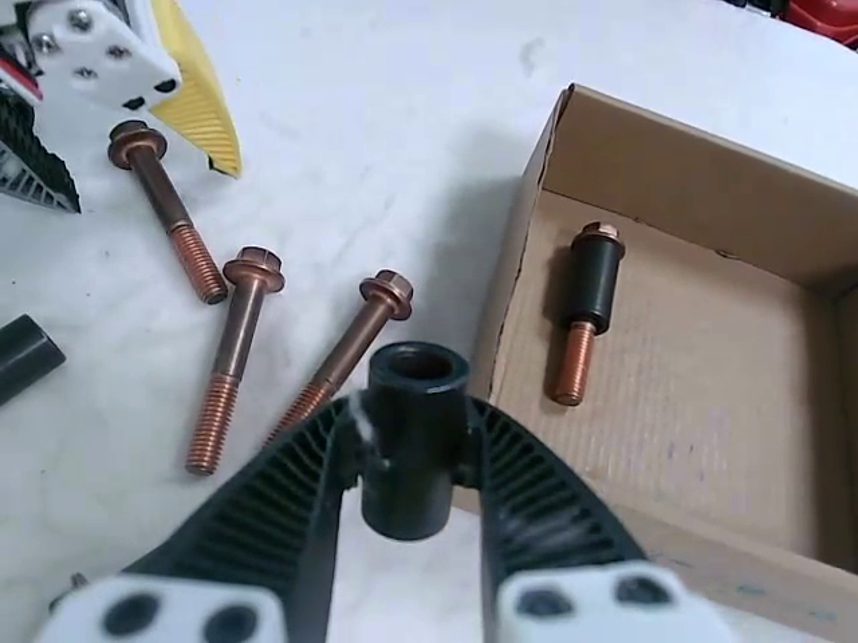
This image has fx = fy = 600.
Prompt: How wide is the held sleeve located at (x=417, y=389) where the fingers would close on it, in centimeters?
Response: 1.8

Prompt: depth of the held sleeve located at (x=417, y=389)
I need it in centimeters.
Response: 11.3

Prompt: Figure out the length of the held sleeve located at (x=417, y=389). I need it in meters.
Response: 0.042

